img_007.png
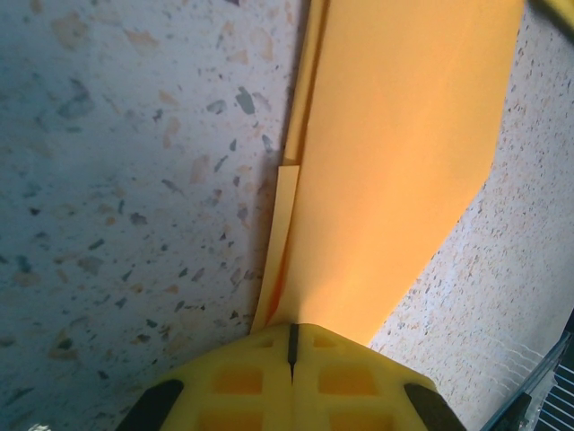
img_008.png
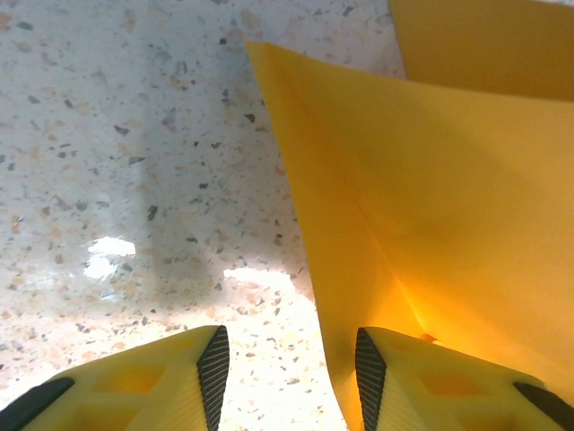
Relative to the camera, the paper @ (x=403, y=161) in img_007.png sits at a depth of 9.5 centimeters.
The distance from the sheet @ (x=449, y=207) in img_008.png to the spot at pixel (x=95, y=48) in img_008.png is 9.5 centimeters.
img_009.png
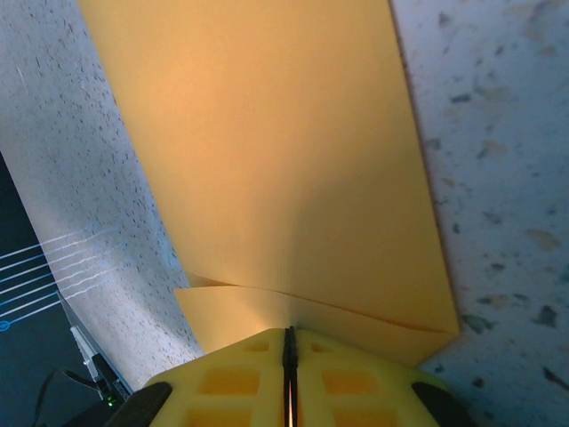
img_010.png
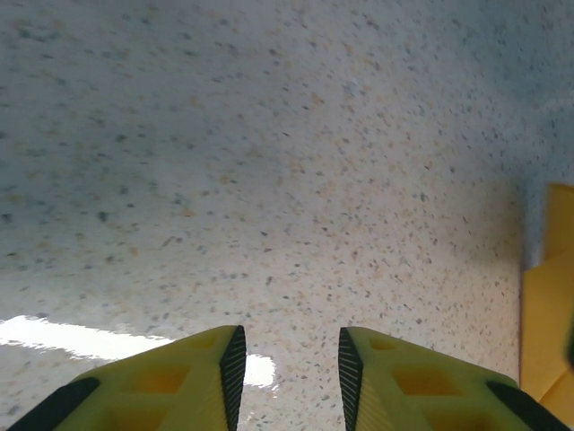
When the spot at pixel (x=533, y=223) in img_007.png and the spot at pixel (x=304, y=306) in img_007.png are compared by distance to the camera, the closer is the spot at pixel (x=304, y=306) in img_007.png.
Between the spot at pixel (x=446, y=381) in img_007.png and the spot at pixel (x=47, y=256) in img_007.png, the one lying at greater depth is the spot at pixel (x=446, y=381) in img_007.png.
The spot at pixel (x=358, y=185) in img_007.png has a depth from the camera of 8.6 centimeters.
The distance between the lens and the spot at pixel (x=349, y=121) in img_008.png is 8.6 centimeters.
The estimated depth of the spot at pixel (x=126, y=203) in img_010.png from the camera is 12.8 centimeters.
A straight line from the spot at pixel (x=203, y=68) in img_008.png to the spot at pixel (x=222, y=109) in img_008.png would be 1.0 centimeters long.
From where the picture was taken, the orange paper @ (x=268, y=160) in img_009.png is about 7.8 centimeters away.
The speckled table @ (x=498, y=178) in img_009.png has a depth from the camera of 4.6 centimeters.
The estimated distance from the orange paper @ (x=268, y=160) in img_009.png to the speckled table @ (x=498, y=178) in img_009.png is 4.6 centimeters.
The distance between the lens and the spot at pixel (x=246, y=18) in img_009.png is 6.7 centimeters.
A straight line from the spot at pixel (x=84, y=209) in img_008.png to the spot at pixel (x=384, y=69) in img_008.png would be 8.5 centimeters long.
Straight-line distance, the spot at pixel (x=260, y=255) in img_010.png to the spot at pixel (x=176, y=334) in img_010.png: 4.8 centimeters.
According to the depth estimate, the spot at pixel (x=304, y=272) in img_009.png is 8.2 centimeters from the camera.
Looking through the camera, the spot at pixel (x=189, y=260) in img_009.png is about 12.8 centimeters away.
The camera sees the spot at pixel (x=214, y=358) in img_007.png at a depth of 7.1 centimeters.
